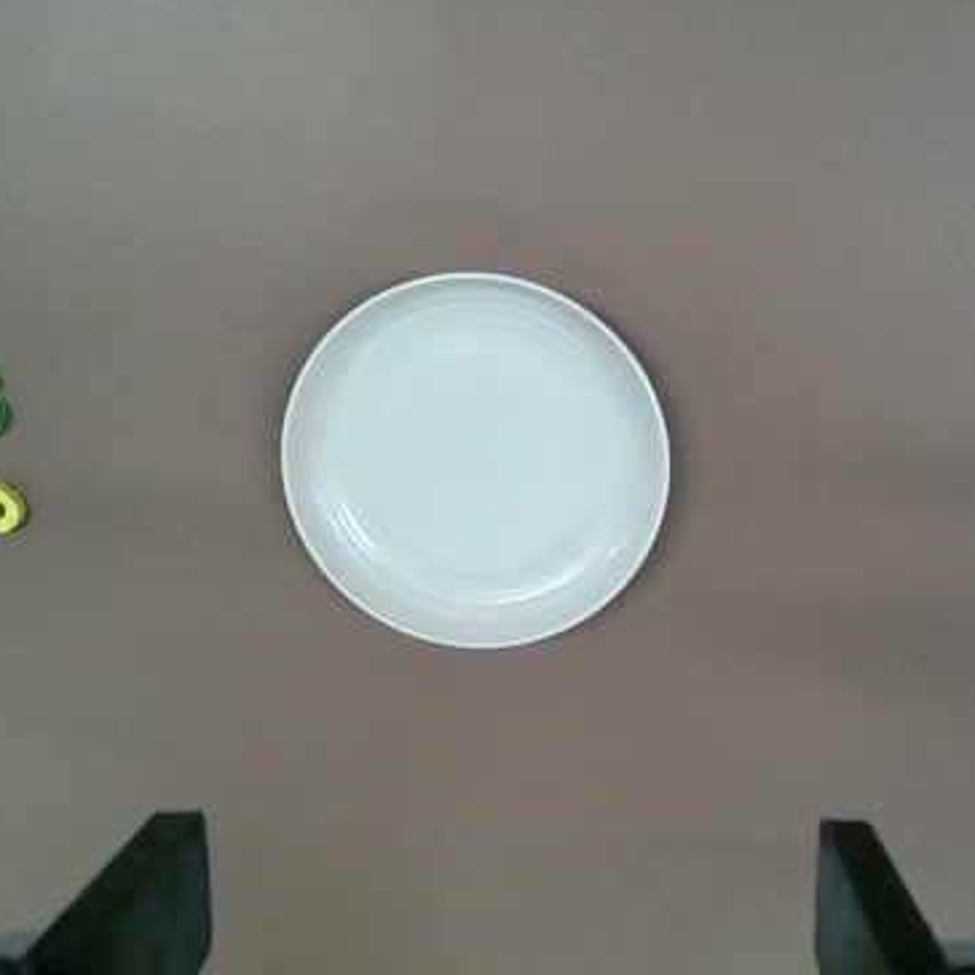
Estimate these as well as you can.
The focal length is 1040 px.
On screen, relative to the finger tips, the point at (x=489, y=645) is higher.
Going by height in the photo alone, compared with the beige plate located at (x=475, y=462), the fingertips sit lower.
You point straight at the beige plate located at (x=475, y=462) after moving 46mm to the left and 16mm up.
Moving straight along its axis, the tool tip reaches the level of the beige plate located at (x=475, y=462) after 390mm.
